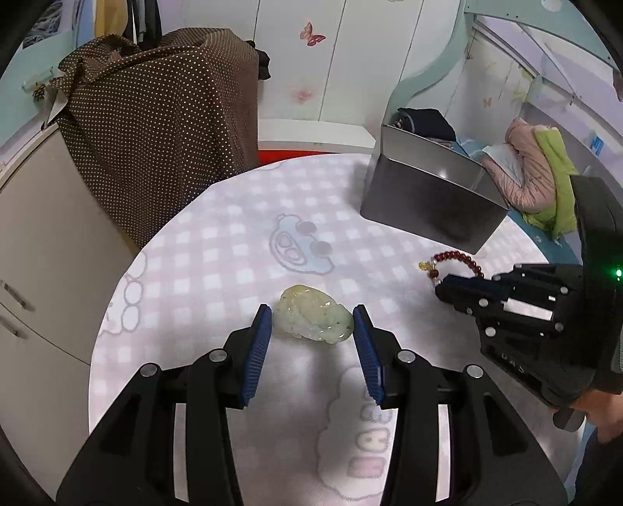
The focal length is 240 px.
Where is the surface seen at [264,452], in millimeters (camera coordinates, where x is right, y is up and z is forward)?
(-26, -112, 95)

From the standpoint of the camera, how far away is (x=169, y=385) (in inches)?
2.43

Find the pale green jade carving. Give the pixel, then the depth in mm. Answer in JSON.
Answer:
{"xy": [314, 320], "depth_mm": 117}

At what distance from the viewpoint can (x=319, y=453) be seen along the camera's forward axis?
9.9 centimetres

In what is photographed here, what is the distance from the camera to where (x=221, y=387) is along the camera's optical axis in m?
0.063

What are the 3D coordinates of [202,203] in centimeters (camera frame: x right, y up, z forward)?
(-10.4, 4.4, 20.8)

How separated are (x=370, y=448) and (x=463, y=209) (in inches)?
8.02

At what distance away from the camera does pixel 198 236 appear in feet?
0.603

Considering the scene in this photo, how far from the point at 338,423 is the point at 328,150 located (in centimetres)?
106.3

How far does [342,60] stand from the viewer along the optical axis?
0.916m

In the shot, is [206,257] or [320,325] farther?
[206,257]

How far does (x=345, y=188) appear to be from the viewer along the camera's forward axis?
25.2 cm

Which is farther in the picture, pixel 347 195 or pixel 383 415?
pixel 347 195

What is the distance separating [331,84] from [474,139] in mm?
1053

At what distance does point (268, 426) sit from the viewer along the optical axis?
0.106 m

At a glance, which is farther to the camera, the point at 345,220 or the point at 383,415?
the point at 345,220

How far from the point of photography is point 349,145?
3.341ft

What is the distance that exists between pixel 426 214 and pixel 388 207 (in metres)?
0.038
